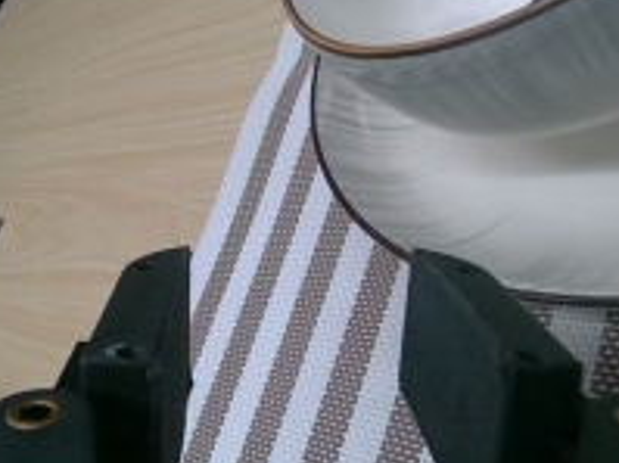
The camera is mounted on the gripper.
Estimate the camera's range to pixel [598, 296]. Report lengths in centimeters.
12.5 cm or so.
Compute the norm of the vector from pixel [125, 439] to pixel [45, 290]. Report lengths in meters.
The distance is about 0.270 m.
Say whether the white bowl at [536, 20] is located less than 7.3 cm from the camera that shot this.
No.
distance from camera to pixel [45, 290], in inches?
12.5 in from the camera.
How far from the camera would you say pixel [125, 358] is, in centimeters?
Roughly 7.1 cm.
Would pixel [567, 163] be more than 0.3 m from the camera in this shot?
No.
